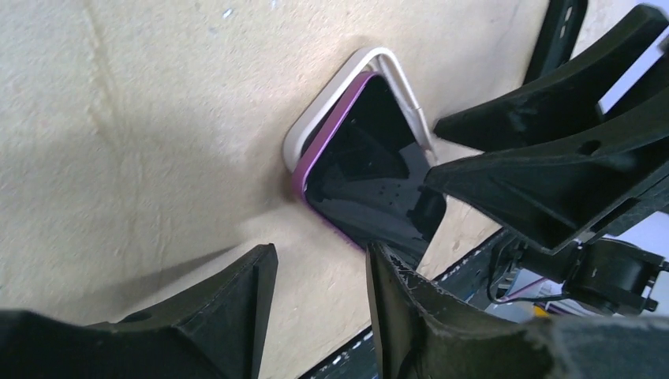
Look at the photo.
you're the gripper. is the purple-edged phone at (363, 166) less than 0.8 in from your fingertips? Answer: no
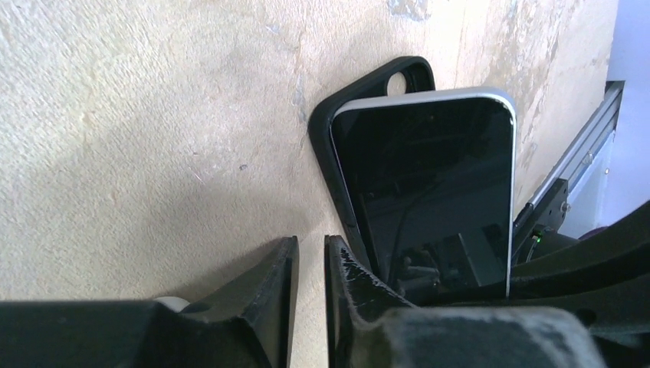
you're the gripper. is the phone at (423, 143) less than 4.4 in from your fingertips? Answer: yes
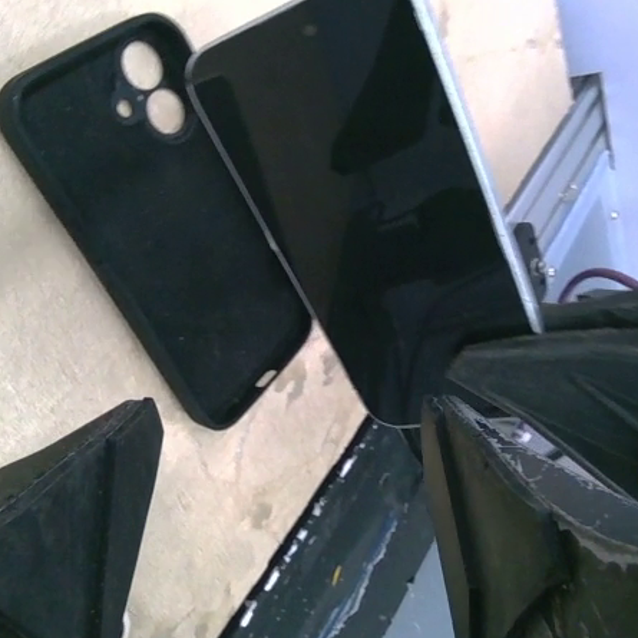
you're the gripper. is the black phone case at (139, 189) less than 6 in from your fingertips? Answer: yes
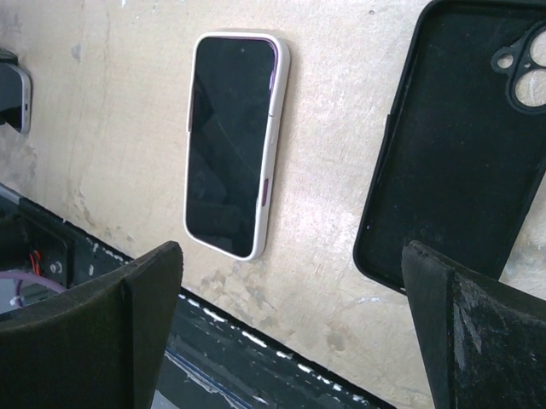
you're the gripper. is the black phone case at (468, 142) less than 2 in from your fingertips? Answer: no
